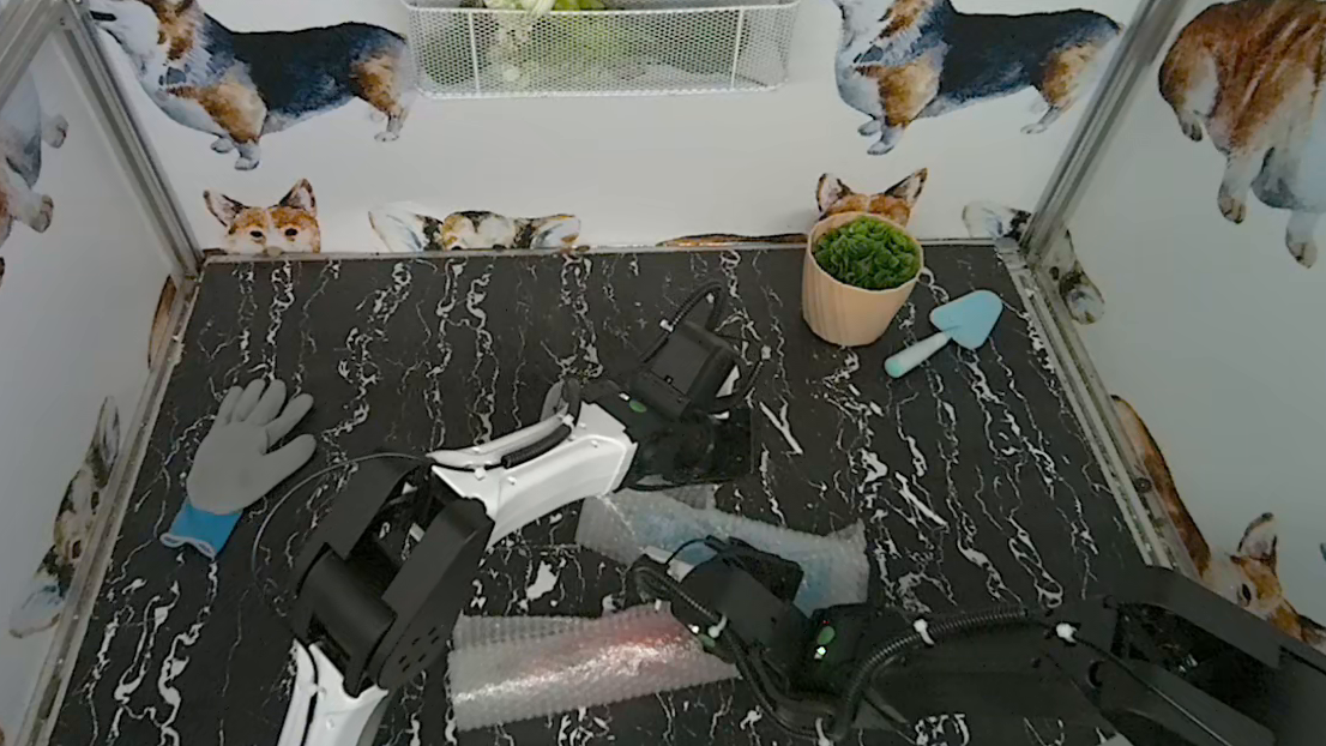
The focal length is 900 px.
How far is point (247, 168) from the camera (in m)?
1.167
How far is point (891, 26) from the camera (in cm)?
104.4
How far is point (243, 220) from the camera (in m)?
1.240
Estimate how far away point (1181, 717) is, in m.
0.437
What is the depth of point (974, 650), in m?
0.549
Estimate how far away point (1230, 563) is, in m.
0.939
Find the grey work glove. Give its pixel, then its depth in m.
(252, 445), 1.030 m
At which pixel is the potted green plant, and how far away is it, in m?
(862, 271), 1.064 m
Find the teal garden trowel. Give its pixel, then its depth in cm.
(969, 319), 115.9 cm
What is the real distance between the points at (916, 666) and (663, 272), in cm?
71.0
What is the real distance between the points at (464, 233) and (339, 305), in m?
0.204
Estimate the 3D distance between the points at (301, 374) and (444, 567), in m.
0.660
